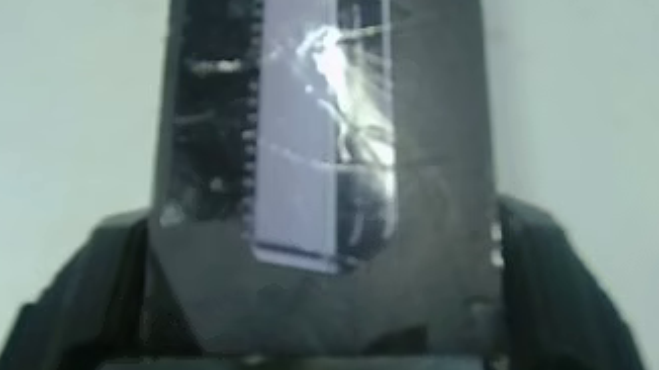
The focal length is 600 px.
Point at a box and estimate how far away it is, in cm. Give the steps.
Location: (324, 201)
Endpoints: (166, 70), (484, 70)
Size in pixels = 484 - 166 = 318 px
Real size: about 5.4 cm
Distance = focal length * real size / size in pixels = 600 * 5.4 / 318 = 10.2 cm
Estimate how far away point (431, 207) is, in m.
0.09
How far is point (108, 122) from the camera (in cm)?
12.7
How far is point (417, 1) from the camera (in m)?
0.10
